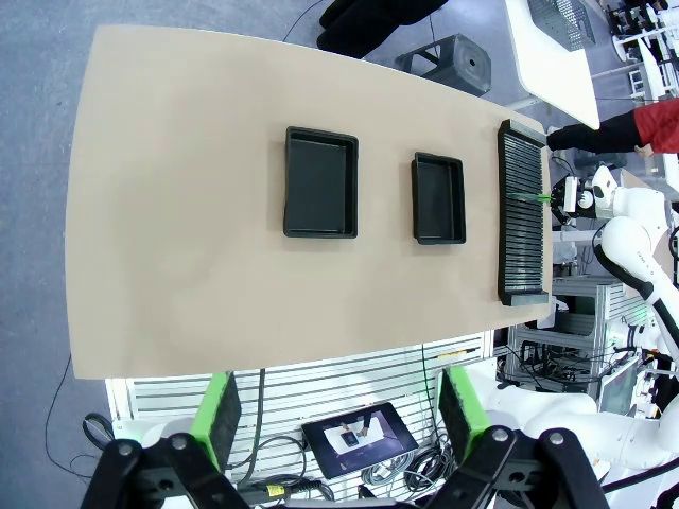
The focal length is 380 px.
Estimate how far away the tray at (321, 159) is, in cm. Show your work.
Actual size ≈ 18.8 cm
Edges: (320, 237), (321, 132)
Size in pixels = √((321 - 320)² + (237 - 132)²) = 105 px
Depth = focal length × actual size / size in pixels = 380 × 18.8 / 105 = 68.0 cm
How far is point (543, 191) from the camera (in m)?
1.007
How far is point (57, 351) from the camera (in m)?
1.127
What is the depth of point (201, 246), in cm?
58.4
